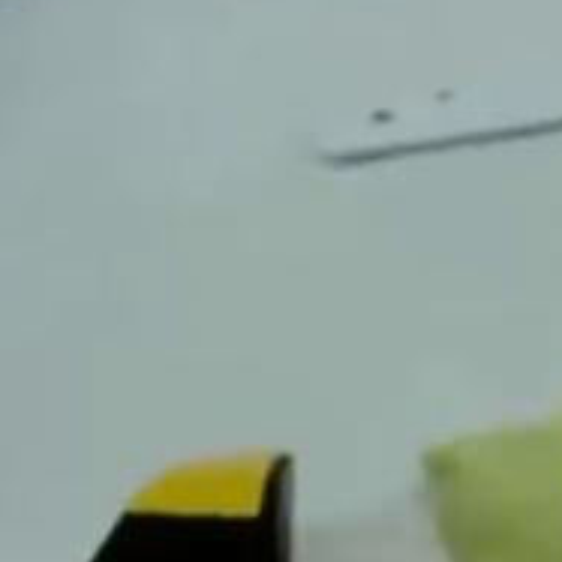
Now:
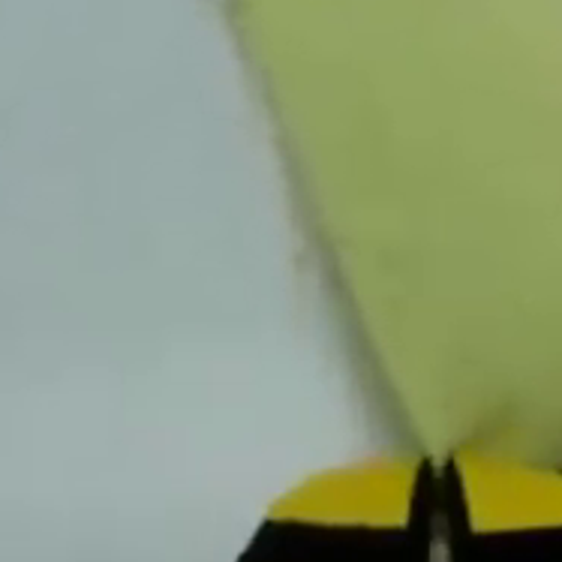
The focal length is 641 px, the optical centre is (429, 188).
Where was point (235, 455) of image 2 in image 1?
out of view
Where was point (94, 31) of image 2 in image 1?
out of view
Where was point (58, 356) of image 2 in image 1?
out of view
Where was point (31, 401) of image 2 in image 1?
out of view
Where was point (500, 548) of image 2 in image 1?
on the gripper
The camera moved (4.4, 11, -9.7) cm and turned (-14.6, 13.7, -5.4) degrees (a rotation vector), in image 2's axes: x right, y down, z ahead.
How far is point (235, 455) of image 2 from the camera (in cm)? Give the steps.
Match in image 1: out of view, so can't triangulate
Estimated depth: about 12.4 cm
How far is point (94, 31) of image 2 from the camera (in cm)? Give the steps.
Match in image 1: out of view, so can't triangulate
Estimated depth: about 21.1 cm
